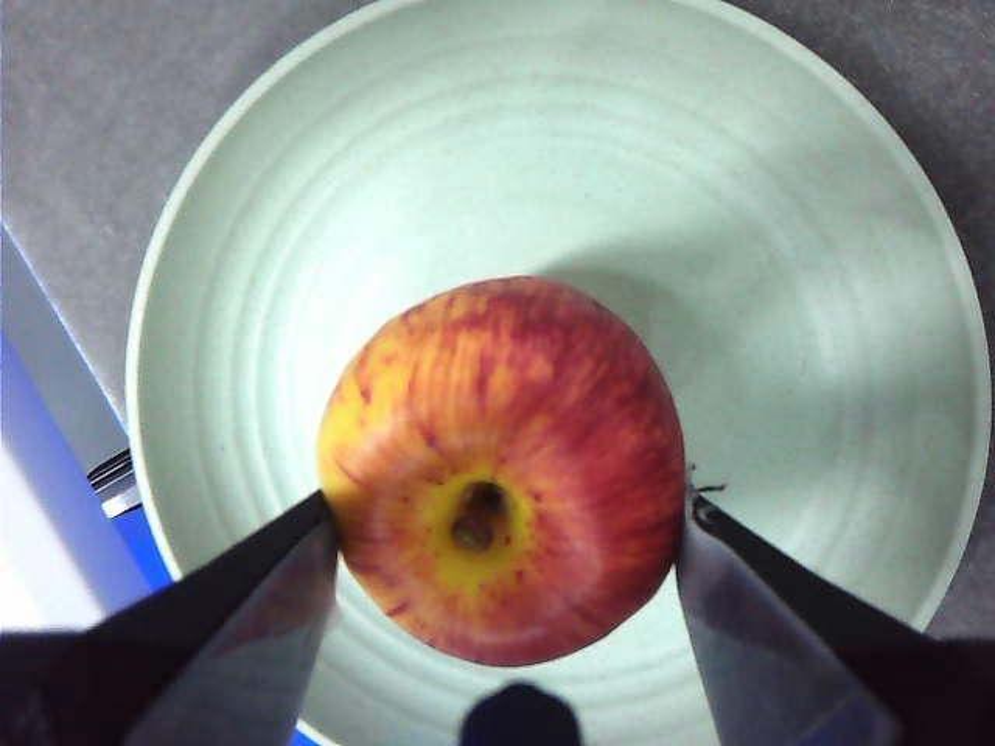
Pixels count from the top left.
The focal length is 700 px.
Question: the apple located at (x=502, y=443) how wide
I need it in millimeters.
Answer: around 59 millimeters

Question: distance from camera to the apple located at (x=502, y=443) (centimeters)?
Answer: around 10.8 centimeters

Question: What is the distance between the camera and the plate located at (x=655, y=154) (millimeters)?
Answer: around 168 millimeters

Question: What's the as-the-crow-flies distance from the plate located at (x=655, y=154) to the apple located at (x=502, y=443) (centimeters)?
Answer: around 9.4 centimeters

